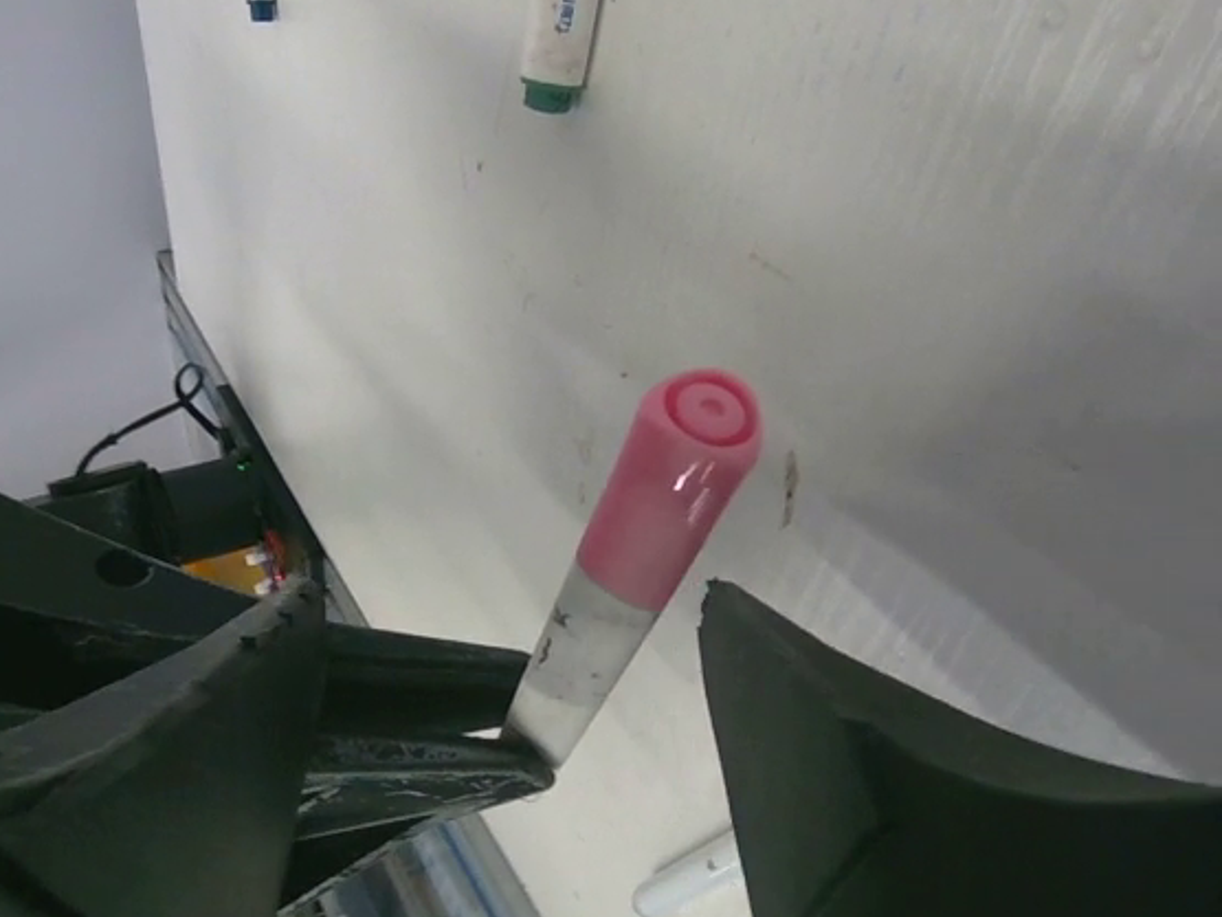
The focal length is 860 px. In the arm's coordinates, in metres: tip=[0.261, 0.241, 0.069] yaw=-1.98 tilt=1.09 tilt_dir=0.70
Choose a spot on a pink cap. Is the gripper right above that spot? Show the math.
Pink cap: pixel (686, 456)
Spot straight below the gripper: (740, 522)
Offset right in the image ≈ 0.049 m, ignoring height (the point only appears left of the landing spot because of the viewpoint)
Offset up in the image ≈ 0.047 m
Image right, in the arm's axes = (cos(yaw), sin(yaw)) = (cos(-1.98), sin(-1.98)) = (-0.398, -0.917)
Image up, in the arm's axes = (-sin(yaw), cos(yaw)) = (0.917, -0.398)
Move = offset right · image right + offset up · image up = 0.049 · (-0.398, -0.917) + 0.047 · (0.917, -0.398) = (0.024, -0.064) m
New position = tip + move = (0.261, 0.241) + (0.024, -0.064) = (0.285, 0.177) m
Length of the move = √(0.024² + (-0.064)²) = 0.068 m
Lined up (within 0.02 m)? 0.068 ≥ 0.02, so no
